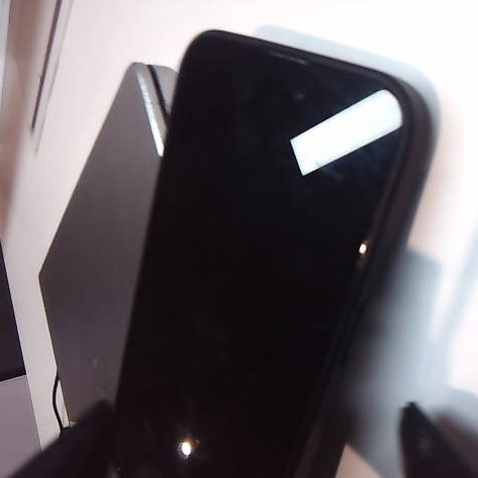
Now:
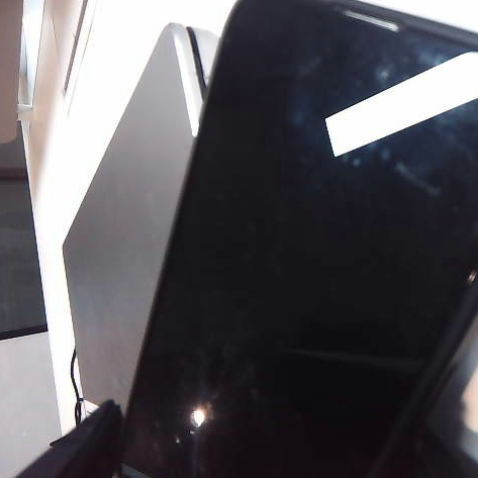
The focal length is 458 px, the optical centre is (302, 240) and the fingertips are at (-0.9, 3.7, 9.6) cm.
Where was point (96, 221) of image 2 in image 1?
[72, 245]
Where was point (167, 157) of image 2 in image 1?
[137, 176]
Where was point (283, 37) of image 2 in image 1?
[227, 70]
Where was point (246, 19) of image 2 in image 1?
[197, 58]
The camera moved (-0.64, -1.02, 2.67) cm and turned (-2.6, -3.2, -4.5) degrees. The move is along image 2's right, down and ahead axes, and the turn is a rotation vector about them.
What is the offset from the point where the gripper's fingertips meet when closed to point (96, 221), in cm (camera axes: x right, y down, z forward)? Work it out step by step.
Same point in image 1: (72, 245)
Lens distortion: small, but the shift is too small to rely on once the turn is undone
Estimated depth ~ 26.8 cm
Right of the camera = (x - centre x) * depth / focal length = (96 - 302) * 26.8 / 458 = -12.1 cm
Down from the camera = (y - centre y) * depth / focal length = (221 - 240) * 26.8 / 458 = -1.1 cm
From the fingertips = (right, down, depth) - fingertips = (-12.1, -1.1, 26.8) - (-0.9, 3.7, 9.6) = (-11.2, -4.8, 17.2) cm
Is that point where the fingertips would close? no
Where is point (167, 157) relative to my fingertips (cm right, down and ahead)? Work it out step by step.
Same point in image 1: (137, 176)
Lens distortion: small
Corrected for the turn = (137, 176) rotated by (2.6, 3.2, 4.5) degrees = (170, 144)
Disparity in y = 144 - 157 = -13 px
Pixels from centre = 144 - 240 = -96 px
Depth = (focal length * move down - pixels from centre * move ahead) / disparity = (458 * (-1.02) - (-96) * 2.67) / (-13) = (-467.16 - (-256.32)) / (-13) = -210.84 / (-13) = 16.2 cm
Right of the camera = (x - centre x) * depth / focal length = (167 - 302) * 16.2 / 458 = -4.8 cm
Down from the camera = (y - centre y) * depth / focal length = (157 - 240) * 16.2 / 458 = -2.9 cm
From the fingertips = (right, down, depth) - fingertips = (-4.8, -2.9, 16.2) - (-0.9, 3.7, 9.6) = (-3.9, -6.6, 6.6) cm
Is that point where the fingertips would close? no
